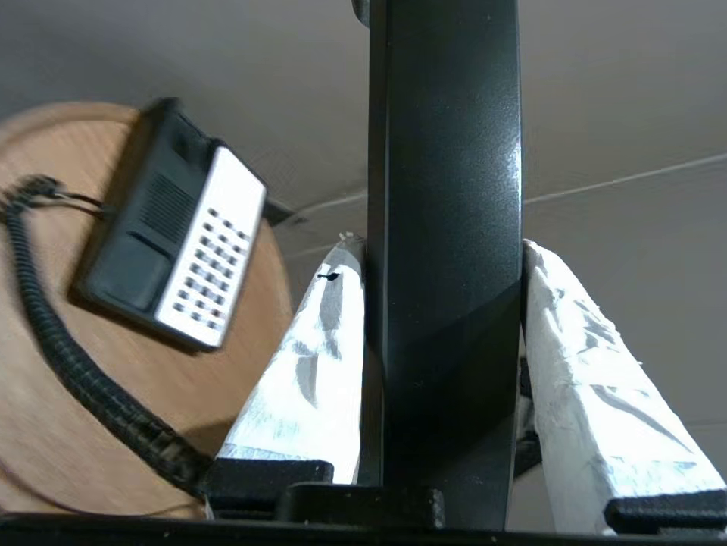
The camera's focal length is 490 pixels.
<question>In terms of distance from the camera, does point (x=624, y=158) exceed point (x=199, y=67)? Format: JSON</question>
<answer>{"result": true}</answer>
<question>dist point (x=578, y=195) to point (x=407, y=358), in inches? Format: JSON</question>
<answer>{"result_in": 41.5}</answer>
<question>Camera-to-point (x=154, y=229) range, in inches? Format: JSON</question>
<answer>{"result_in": 17.8}</answer>
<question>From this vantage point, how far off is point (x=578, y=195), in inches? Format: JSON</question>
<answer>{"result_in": 40.5}</answer>
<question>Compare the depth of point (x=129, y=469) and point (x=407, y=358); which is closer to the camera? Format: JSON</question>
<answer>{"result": "point (x=407, y=358)"}</answer>
